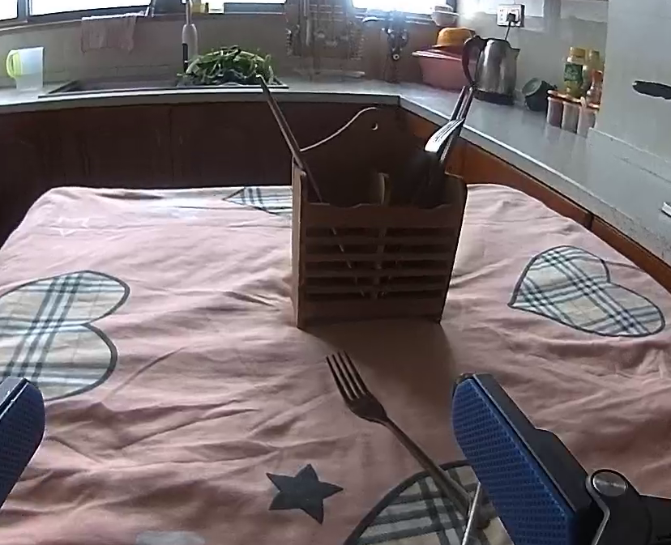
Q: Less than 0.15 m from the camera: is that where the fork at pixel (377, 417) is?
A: No.
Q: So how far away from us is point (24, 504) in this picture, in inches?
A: 9 in.
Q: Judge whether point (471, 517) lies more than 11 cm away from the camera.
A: Yes.
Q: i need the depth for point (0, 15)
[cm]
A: 165 cm.
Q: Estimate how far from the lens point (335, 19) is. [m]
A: 1.71 m.
